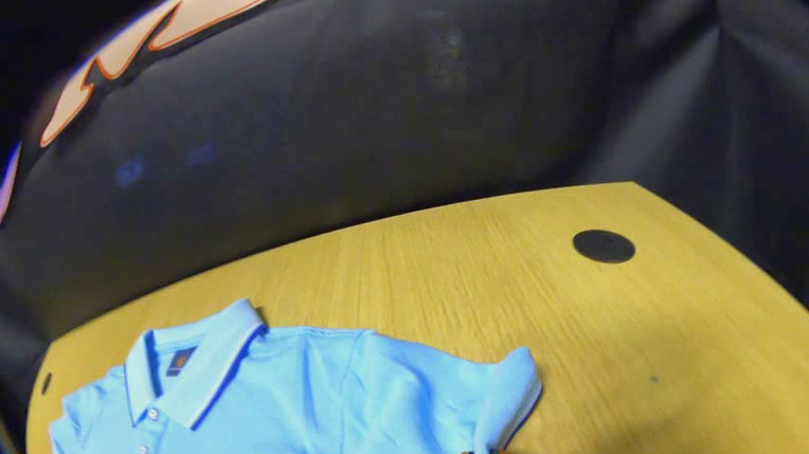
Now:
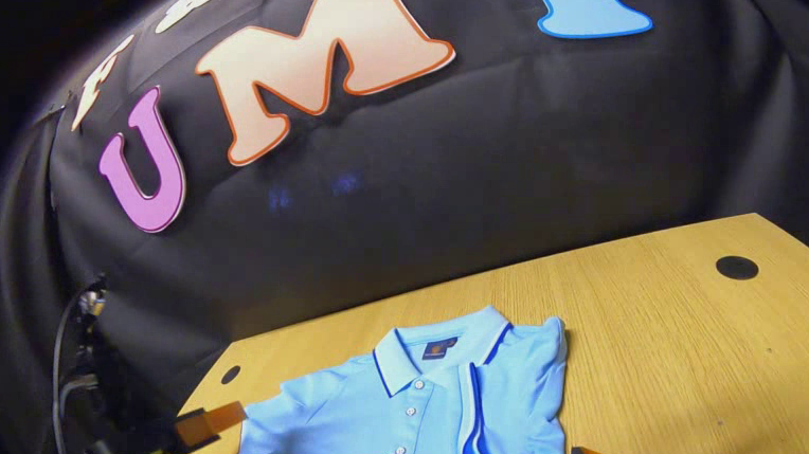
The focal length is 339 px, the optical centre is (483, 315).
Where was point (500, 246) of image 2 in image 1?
[272, 214]
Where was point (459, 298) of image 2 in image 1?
[217, 288]
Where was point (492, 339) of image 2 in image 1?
[233, 350]
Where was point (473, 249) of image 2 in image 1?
[241, 220]
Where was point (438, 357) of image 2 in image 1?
[177, 373]
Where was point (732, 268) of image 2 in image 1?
[596, 246]
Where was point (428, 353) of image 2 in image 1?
[172, 367]
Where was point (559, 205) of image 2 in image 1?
[351, 156]
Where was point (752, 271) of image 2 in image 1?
[624, 251]
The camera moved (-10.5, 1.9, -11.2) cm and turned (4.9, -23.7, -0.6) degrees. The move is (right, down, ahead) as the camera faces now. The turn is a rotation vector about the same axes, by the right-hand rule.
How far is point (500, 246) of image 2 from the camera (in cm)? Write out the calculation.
Match in image 1: (272, 214)
Lens distortion: too large to triangulate
Depth ≈ 47.0 cm
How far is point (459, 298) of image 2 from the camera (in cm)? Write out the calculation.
Match in image 1: (217, 288)
Lens distortion: too large to triangulate
Depth ≈ 46.0 cm
